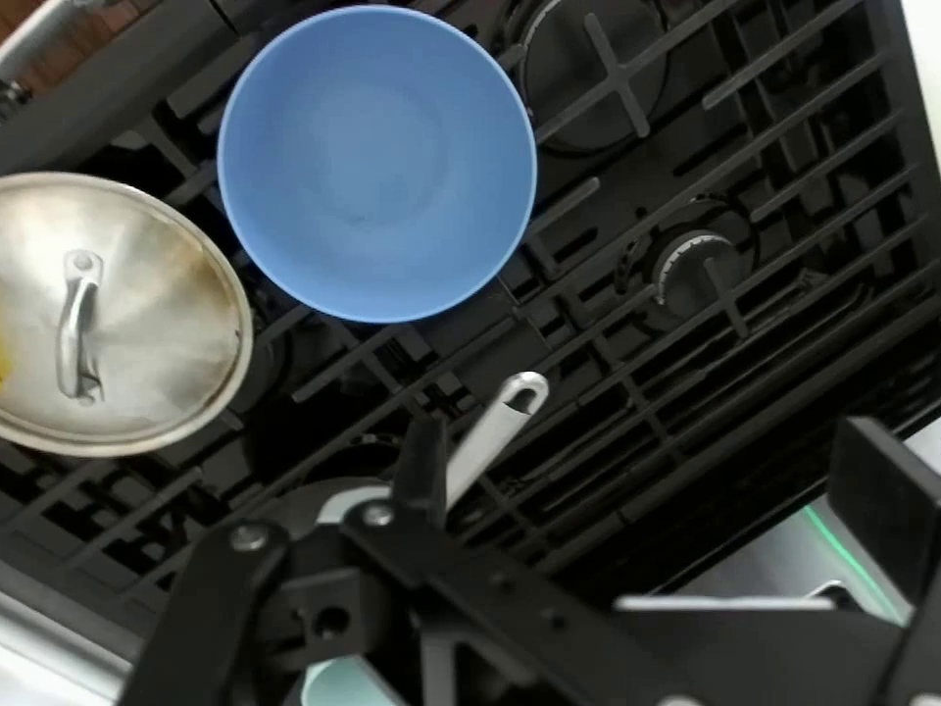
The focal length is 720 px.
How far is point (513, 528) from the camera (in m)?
0.65
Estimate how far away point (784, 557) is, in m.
0.62
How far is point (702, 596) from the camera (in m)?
0.63
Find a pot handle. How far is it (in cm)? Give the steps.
Location: (75, 369)
Edges: (78, 403), (79, 250)
Size in the image = √((79 − 78)² + (403 − 250)²) = 153 px
Actual size ≈ 9.1 cm
Depth = focal length × actual size ÷ size in the image = 720 × 9.1 ÷ 153 = 42.8 cm
